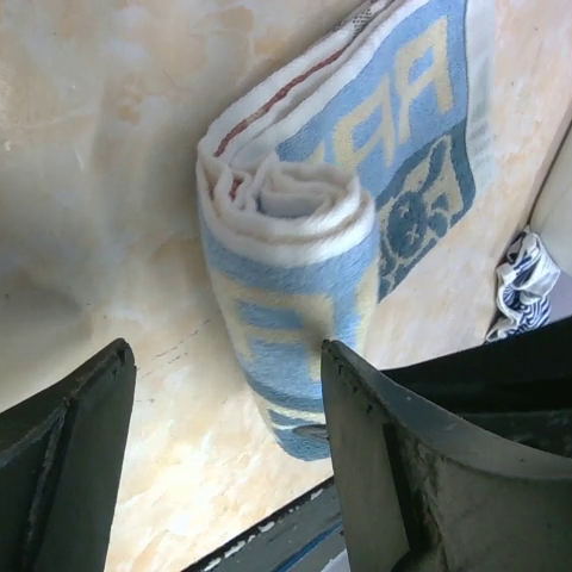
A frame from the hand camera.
1. Give the lateral move that would center the gripper on the towel at x=387, y=76.
right by 2.3 inches
2. Along the approach vector, what's the offset from the TCP to the towel at x=387, y=76?
3.7 inches
